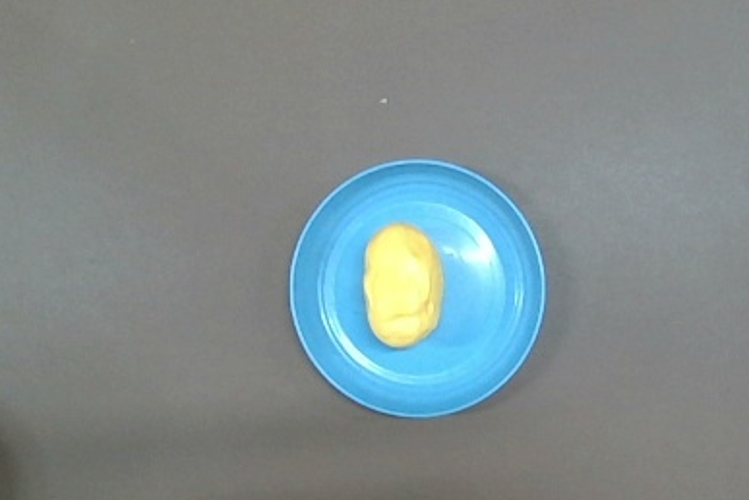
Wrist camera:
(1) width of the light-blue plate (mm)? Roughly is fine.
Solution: 198
